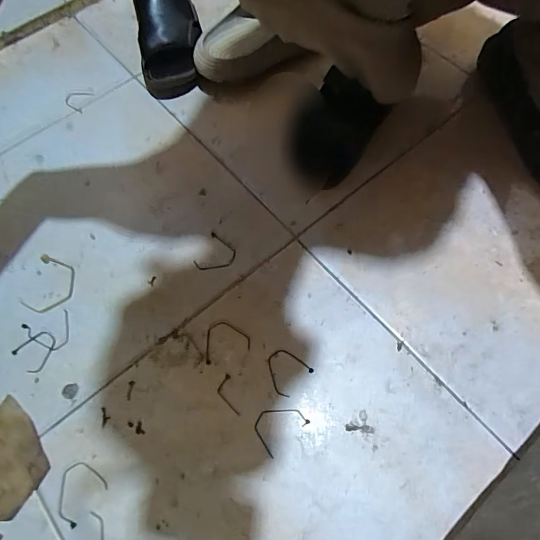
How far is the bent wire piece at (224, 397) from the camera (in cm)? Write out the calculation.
Endpoints: (226, 373), (237, 415)
True size ≈ 4.8 cm
Size in pixels = √((237 - 226)² + (415 - 373)²) = 43 px
Focal length ≈ 410 px
Depth = focal length × true size / size in pixels = 410 × 4.8 / 43 = 45.8 cm
